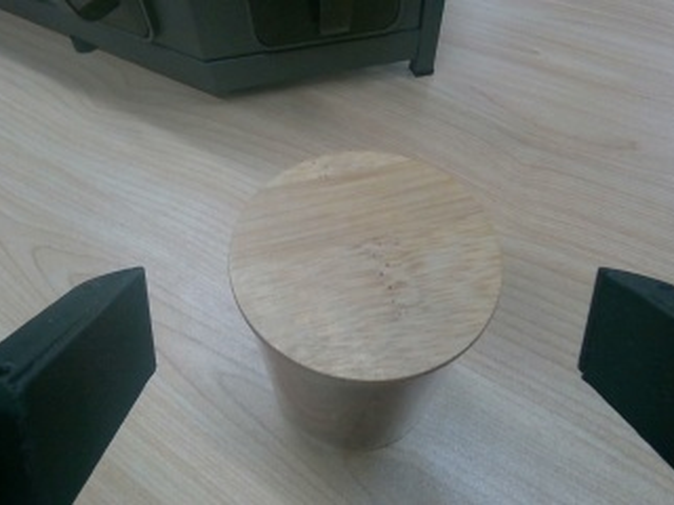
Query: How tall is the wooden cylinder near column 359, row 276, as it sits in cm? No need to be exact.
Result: 9 centimeters
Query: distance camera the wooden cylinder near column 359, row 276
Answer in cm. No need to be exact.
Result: 11 centimeters
